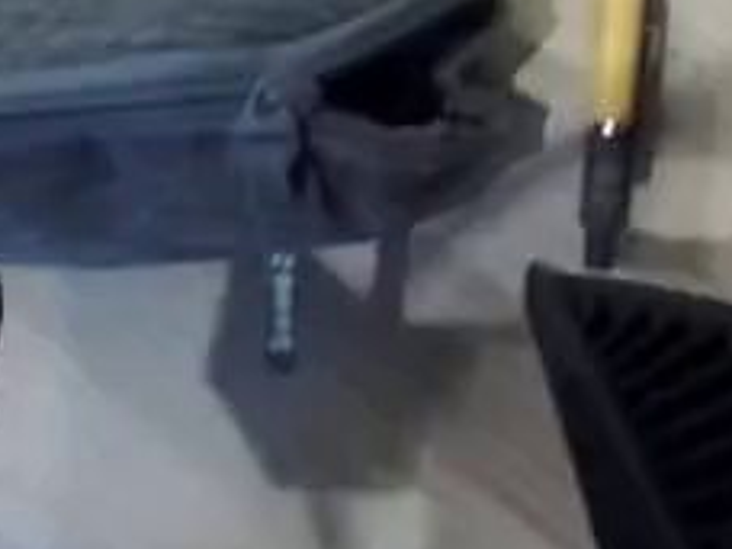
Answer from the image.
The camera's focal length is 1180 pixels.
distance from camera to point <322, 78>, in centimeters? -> 22.0 cm
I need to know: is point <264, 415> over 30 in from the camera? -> no
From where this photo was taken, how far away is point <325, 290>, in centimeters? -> 30.6 cm
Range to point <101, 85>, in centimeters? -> 22.2 cm
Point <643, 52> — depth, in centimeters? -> 27.4 cm
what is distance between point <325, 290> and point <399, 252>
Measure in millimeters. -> 22 mm
